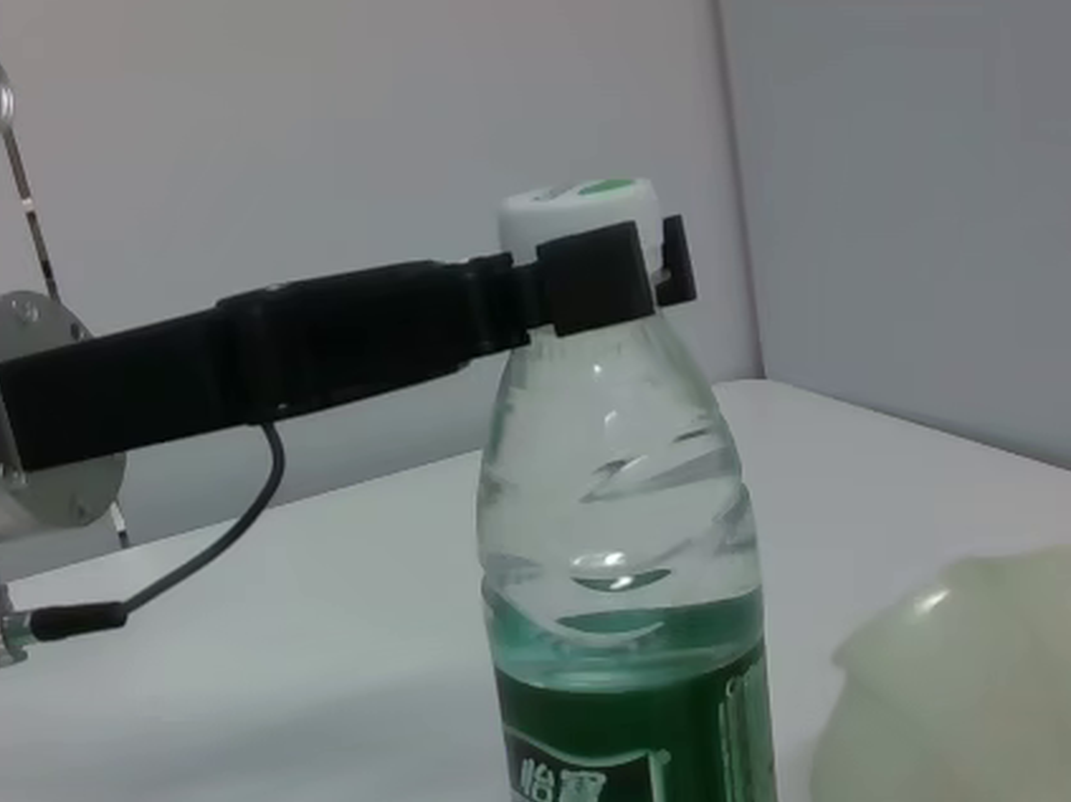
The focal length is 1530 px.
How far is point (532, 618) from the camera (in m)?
0.313
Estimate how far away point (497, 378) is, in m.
0.838
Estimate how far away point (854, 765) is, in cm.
34.2
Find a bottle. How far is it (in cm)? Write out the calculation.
Pixel: (613, 507)
Edge pixels: (497, 686), (764, 662)
Span in the image = √((764 - 497)² + (686 - 662)²) = 268 px
Real span ≈ 5.7 cm
Distance from the camera = focal length × real span / span in the image = 1530 × 5.7 / 268 = 32.5 cm
